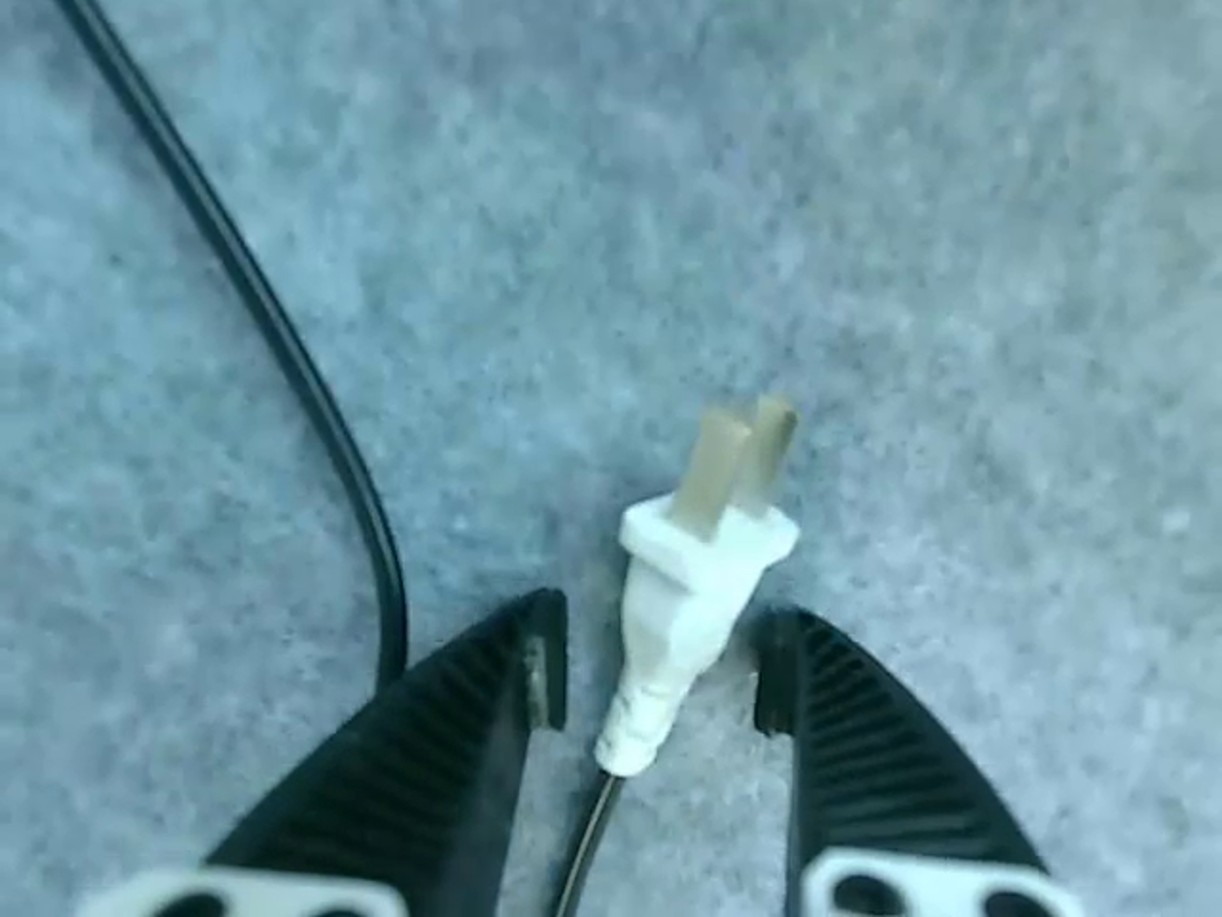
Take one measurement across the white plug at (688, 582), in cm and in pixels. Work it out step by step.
Real size ≈ 1.8 cm
Opposite edges: (620, 537), (740, 616)
Size in pixels = √((740 - 620)² + (616 - 537)²) = 144 px
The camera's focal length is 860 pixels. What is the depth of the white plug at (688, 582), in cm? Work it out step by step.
Depth = focal length · real size / size in pixels = 860 · 1.8 / 144 = 10.8 cm
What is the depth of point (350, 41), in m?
0.097
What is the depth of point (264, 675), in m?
0.114
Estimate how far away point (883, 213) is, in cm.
10.4
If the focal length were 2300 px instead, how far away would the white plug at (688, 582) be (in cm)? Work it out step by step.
Depth = focal length · real size / size in pixels = 2300 · 1.8 / 144 = 28.8 cm
